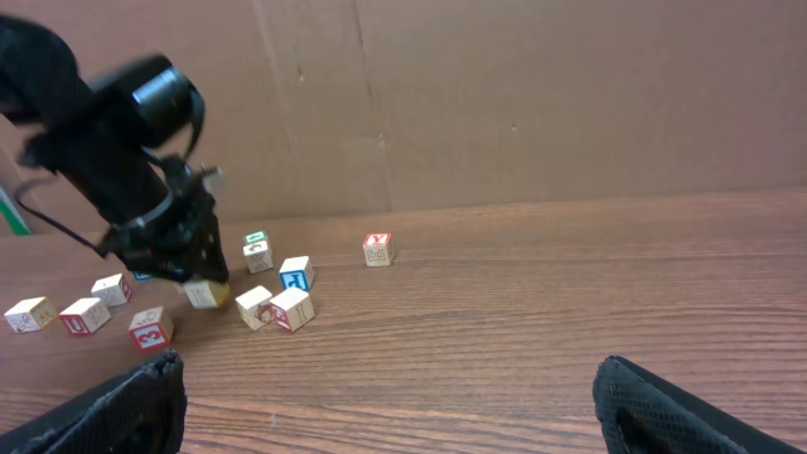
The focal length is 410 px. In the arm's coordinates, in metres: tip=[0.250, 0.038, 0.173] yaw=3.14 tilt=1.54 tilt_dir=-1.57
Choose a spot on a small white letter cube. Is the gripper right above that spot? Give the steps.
Small white letter cube: at (254, 302)
Where the gripper would land: below the image
Error right in the image ≈ -0.178 m
Error up in the image ≈ 0.276 m
Image right, in the arm's axes = (cos(yaw), sin(yaw)) = (cos(3.14), sin(3.14)) = (-1.000, 0.002)
Image up, in the arm's axes = (-sin(yaw), cos(yaw)) = (-0.002, -1.000)
Move = error right × image right + error up × image up = -0.178 × (-1.000, 0.002) + 0.276 × (-0.002, -1.000) = (0.177, -0.276) m
Target = tip + move = (0.250, 0.038) + (0.177, -0.276) = (0.427, -0.238) m
Length of the move = √(0.177² + (-0.276)²) = 0.328 m
Lined up (within 0.02 m)? 0.328 ≥ 0.02, so no
